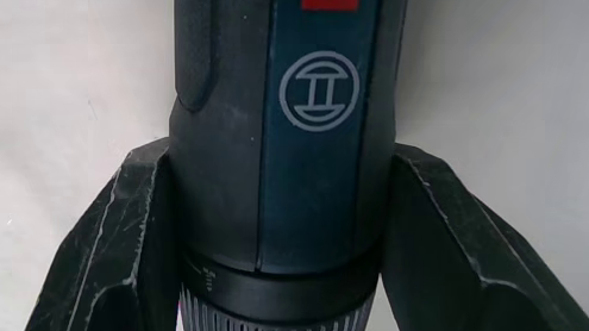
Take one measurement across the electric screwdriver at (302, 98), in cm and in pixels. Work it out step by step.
True size ≈ 3.2 cm
Endpoints: (178, 96), (393, 101)
Size in pixels = sqrt((393 - 178)^2 + (101 - 96)^2) = 215 px
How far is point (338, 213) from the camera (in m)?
0.072
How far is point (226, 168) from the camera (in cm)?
6.9
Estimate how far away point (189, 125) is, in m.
0.072
